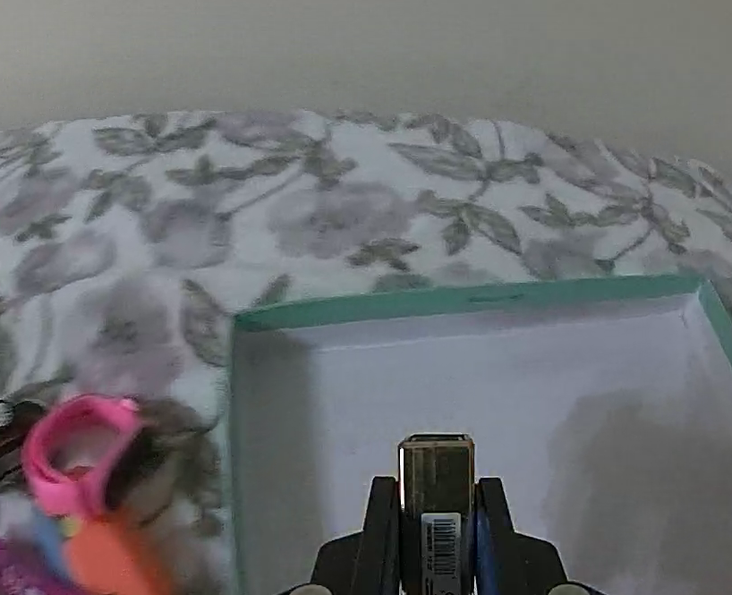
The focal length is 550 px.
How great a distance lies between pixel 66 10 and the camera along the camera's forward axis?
321 millimetres

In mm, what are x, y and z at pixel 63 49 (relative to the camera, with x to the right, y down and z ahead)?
(-234, -193, 344)

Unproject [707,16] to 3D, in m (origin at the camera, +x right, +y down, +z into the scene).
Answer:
(0.228, -0.205, 0.293)

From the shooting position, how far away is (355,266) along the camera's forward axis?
0.899 feet

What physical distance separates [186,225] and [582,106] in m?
0.279

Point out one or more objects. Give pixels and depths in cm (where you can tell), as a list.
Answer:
- teal-rimmed tray [478,301]: 23.6 cm
- slim gold box [438,590]: 9.8 cm
- pink watch [80,455]

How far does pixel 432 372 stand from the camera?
0.235 meters

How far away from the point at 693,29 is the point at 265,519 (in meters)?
0.397

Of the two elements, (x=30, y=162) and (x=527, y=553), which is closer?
(x=527, y=553)

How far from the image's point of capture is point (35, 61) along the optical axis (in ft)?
1.142

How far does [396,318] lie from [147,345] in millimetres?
117

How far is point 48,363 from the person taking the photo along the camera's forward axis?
0.237 metres

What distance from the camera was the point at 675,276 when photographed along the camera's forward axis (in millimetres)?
238

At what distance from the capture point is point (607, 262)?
28.2 cm

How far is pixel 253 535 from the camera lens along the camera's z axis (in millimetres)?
190

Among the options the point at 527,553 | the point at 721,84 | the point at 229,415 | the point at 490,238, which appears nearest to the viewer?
the point at 527,553

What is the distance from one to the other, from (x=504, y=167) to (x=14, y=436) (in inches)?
11.83

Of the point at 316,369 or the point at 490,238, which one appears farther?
the point at 490,238
